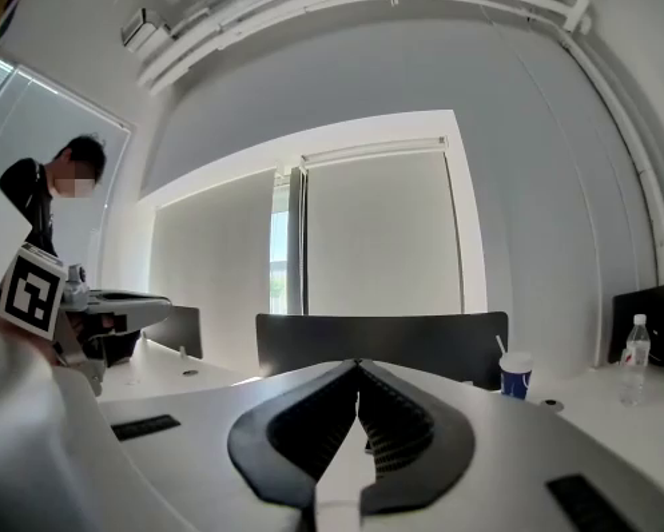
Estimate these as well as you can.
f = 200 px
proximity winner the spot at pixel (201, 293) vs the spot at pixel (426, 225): the spot at pixel (426, 225)
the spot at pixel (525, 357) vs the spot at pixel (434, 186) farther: the spot at pixel (434, 186)
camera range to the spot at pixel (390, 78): 70 centimeters
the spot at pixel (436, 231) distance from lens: 78 centimeters
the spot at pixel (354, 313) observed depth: 87 centimeters
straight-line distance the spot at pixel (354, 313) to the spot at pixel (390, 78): 112 centimeters
